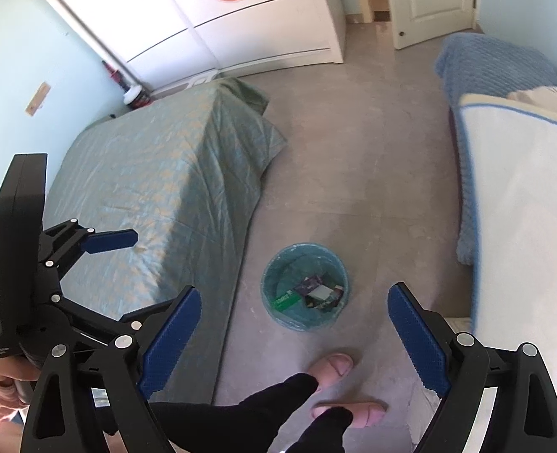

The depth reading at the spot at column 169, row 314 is 87mm.
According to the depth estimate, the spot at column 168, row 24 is 1169mm from the camera.
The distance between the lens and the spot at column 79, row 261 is 815mm.
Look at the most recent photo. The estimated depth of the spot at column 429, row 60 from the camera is 1070mm.
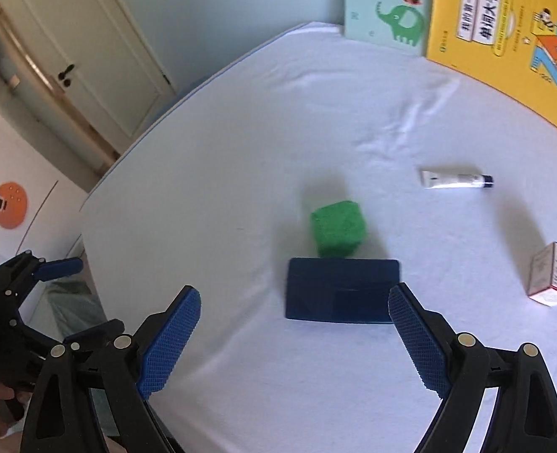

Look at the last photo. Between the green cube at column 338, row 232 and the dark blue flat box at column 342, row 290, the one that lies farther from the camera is the green cube.
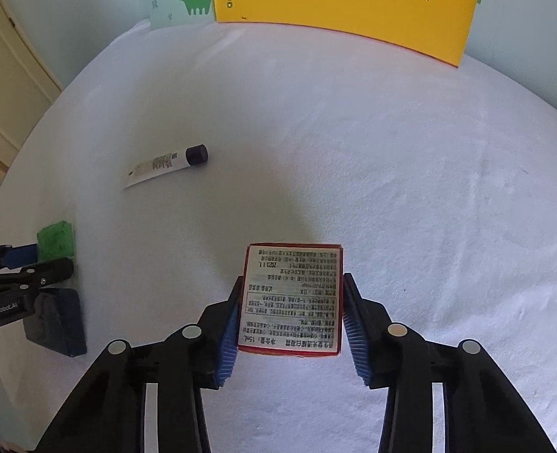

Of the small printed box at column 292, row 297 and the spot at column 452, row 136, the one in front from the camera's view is the small printed box at column 292, row 297.
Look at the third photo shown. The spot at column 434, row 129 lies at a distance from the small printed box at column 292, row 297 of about 162mm.
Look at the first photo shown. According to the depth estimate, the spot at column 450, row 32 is 1063mm from the camera.
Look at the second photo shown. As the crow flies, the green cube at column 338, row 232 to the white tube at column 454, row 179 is 136mm.
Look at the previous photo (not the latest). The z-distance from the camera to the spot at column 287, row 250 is 242mm.
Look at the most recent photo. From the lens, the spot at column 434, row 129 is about 159mm away.
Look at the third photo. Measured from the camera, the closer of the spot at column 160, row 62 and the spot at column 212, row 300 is the spot at column 212, row 300.
